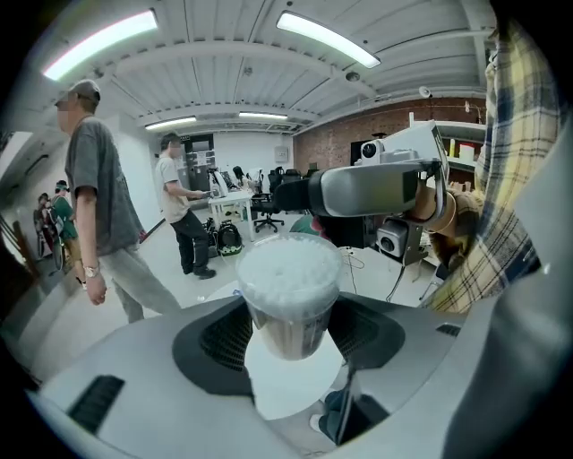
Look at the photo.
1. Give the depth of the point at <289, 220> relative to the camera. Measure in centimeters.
About 313 cm.
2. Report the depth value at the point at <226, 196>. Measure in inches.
76 in, roughly.
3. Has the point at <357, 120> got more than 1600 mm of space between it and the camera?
yes
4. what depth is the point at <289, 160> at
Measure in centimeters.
That's 515 cm.
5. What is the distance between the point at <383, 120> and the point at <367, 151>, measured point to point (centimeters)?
~316 cm
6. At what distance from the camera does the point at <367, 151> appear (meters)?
It's about 0.13 m away.
